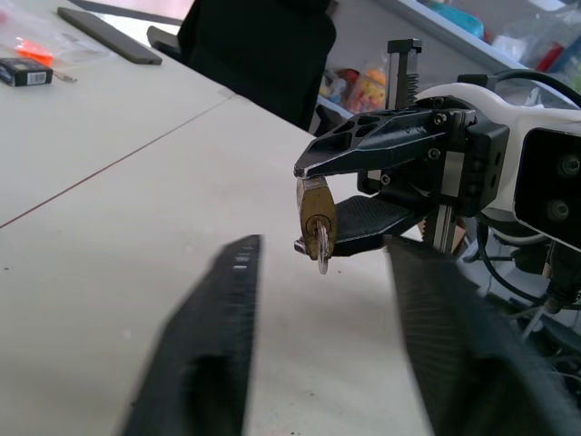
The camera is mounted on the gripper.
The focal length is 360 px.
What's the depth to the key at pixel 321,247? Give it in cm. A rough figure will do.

Approximately 11 cm.

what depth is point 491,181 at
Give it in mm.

150 mm, roughly.

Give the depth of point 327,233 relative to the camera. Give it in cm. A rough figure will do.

I'd say 11 cm.

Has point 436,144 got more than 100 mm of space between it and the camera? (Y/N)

Y

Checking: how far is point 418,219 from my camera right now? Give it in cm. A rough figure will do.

Approximately 15 cm.

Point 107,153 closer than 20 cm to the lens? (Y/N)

N

